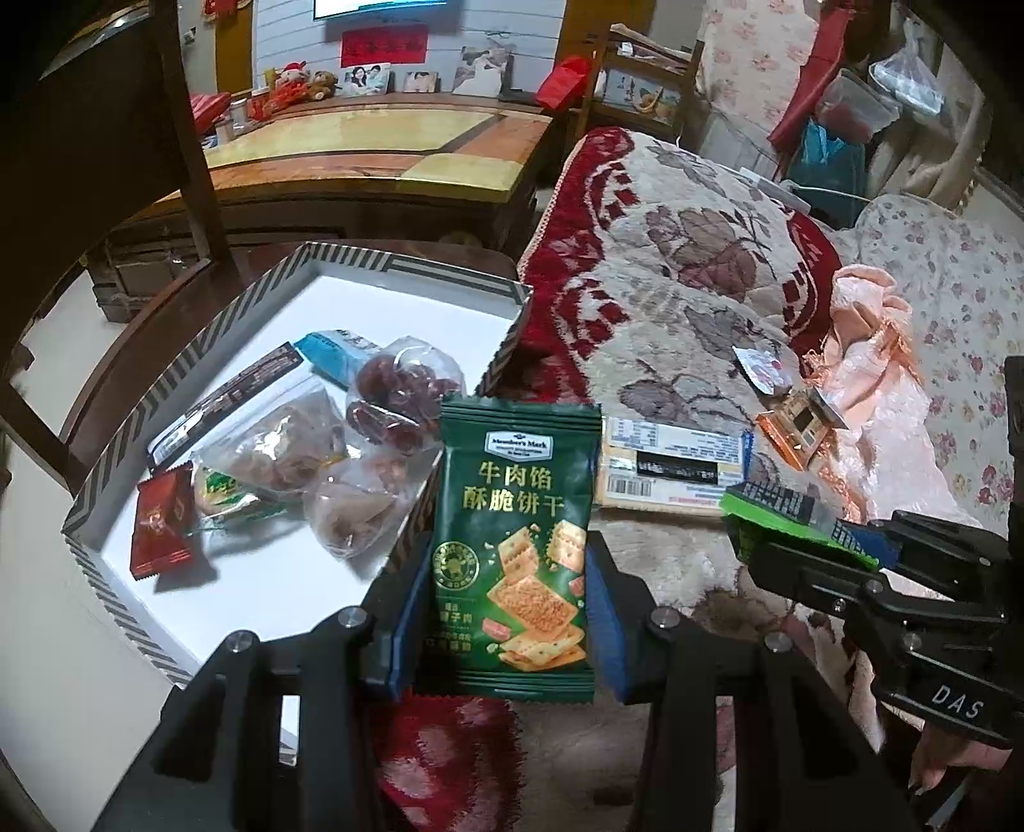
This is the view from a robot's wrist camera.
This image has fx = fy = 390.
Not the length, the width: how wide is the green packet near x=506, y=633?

4.4 centimetres

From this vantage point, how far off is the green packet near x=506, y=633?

The green packet near x=506, y=633 sits about 10.0 centimetres away.

